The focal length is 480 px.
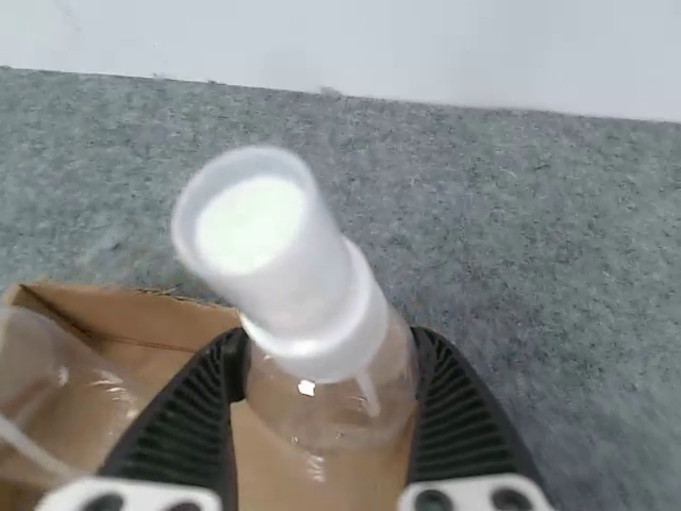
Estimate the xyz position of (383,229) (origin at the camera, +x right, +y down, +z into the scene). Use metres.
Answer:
(0.023, -0.019, 0.331)

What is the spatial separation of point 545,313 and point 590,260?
0.05 meters

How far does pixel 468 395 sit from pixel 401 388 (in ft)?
0.07

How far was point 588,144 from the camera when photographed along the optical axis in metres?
0.36

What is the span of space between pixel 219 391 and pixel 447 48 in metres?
0.34

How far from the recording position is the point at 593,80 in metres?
0.36

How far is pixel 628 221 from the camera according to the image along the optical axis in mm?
325

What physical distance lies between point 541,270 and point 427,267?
73 millimetres

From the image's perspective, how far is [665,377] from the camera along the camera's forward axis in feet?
0.92

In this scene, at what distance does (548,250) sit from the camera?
317 mm

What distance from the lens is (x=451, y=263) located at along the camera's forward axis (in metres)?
0.32

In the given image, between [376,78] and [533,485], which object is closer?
[533,485]

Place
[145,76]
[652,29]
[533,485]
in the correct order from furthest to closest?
[145,76] → [652,29] → [533,485]

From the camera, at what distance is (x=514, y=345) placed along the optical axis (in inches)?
11.38

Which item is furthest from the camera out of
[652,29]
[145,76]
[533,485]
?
[145,76]

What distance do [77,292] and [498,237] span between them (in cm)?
25.2

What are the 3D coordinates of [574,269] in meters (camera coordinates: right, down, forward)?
(0.144, 0.009, 0.310)

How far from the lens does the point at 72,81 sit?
436 millimetres

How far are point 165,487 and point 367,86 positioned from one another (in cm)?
39.2

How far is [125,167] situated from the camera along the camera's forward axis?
389mm

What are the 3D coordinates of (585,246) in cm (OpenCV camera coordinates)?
(15.5, -0.7, 31.7)

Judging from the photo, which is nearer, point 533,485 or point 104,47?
point 533,485

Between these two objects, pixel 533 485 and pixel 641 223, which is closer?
pixel 533 485
